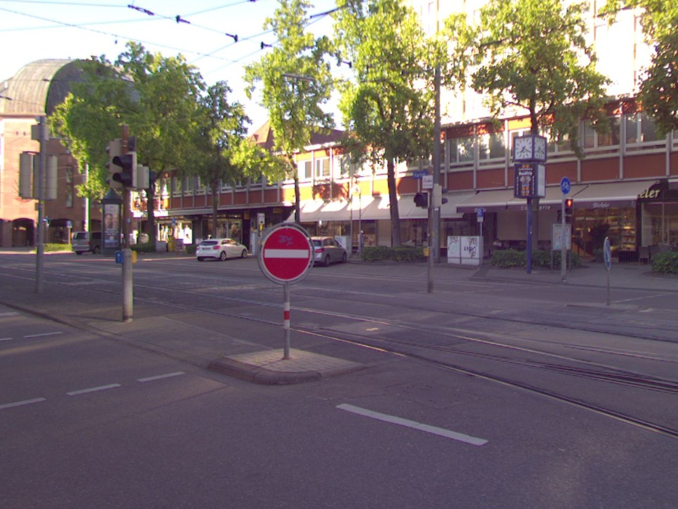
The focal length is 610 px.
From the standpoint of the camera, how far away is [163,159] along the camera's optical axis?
187 ft

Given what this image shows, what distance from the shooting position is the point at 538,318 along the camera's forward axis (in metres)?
11.0

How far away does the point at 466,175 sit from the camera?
35429mm

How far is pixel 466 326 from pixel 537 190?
14.7 m

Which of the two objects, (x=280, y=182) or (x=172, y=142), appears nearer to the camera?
(x=280, y=182)

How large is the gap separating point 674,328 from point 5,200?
86.5 meters

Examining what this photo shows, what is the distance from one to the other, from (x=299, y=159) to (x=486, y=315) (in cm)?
3818

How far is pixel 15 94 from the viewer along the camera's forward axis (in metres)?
82.1

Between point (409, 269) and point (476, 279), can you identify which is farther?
point (409, 269)

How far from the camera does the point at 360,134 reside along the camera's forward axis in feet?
102

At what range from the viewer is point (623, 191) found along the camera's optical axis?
27021 millimetres

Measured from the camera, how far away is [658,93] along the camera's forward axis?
71.3ft

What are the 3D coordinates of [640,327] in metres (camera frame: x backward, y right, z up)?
(-9.52, 4.92, -1.17)

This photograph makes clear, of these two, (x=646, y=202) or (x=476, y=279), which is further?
(x=646, y=202)

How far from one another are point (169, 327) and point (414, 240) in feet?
108

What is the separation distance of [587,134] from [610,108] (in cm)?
173

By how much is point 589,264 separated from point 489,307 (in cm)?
2048

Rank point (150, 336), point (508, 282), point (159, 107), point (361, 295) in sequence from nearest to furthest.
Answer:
point (150, 336), point (361, 295), point (508, 282), point (159, 107)

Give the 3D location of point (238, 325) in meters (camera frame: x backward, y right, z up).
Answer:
(-10.78, -1.67, -1.16)

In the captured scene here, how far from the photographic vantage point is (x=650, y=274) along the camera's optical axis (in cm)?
2366

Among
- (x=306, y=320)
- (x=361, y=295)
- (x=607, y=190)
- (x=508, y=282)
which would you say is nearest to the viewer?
(x=306, y=320)

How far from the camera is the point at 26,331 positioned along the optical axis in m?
11.0

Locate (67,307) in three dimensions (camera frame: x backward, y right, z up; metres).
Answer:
(-13.94, -5.71, -1.07)
